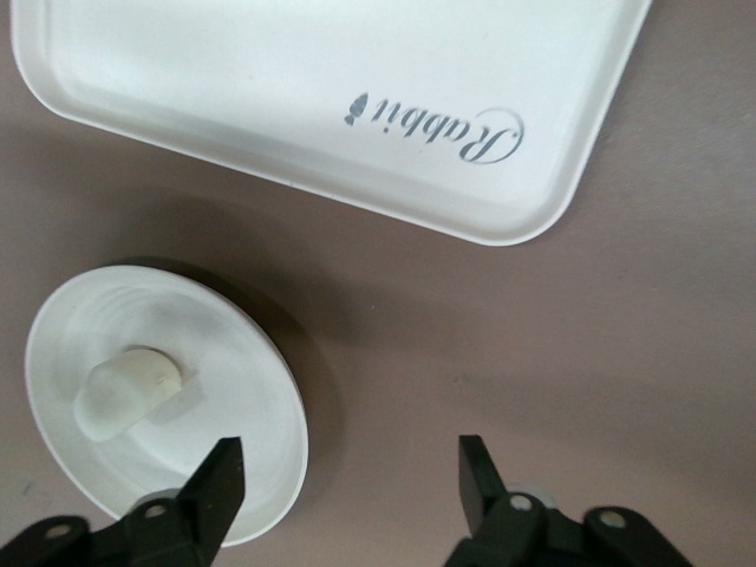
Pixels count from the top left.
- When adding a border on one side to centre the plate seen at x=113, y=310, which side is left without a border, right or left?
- Right.
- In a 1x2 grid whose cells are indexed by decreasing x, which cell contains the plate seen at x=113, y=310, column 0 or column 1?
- Column 1.
